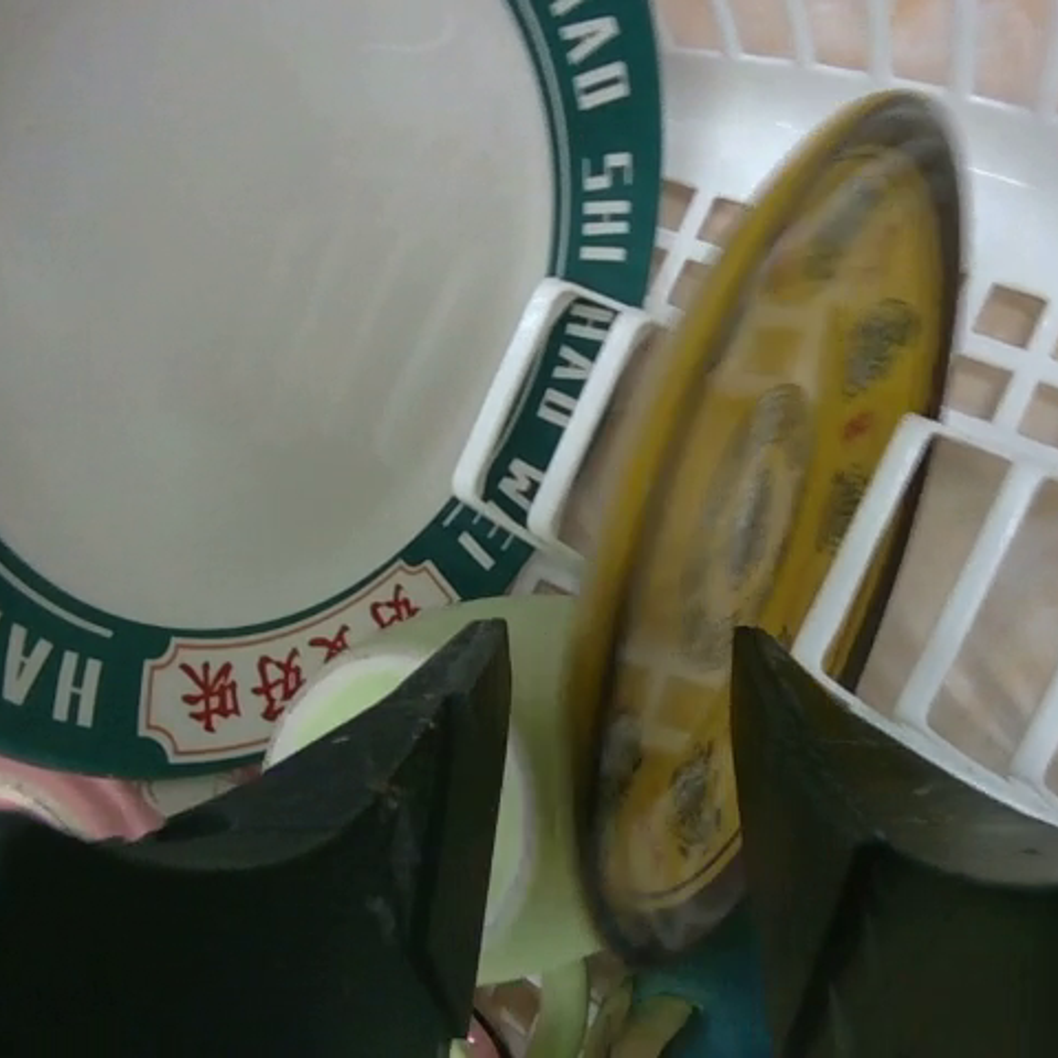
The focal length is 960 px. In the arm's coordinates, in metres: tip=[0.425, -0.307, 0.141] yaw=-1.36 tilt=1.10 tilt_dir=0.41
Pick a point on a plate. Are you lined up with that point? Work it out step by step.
Plate: pixel (113, 252)
Where the gripper would land, going straight down: (762, 678)
Offset right in the image ~ -0.073 m
Offset up in the image ~ 0.063 m
Image right, in the arm's axes = (cos(yaw), sin(yaw)) = (cos(-1.36), sin(-1.36)) = (0.209, -0.978)
Image up, in the arm's axes = (-sin(yaw), cos(yaw)) = (0.978, 0.209)
Move = offset right * image right + offset up * image up = -0.073 * (0.209, -0.978) + 0.063 * (0.978, 0.209) = (0.046, 0.085) m
New position = tip + move = (0.425, -0.307) + (0.046, 0.085) = (0.471, -0.222) m
Length of the move = sqrt(0.046**2 + 0.085**2) = 0.097 m
Lined up (within 0.02 m)? 0.097 >= 0.02, so no
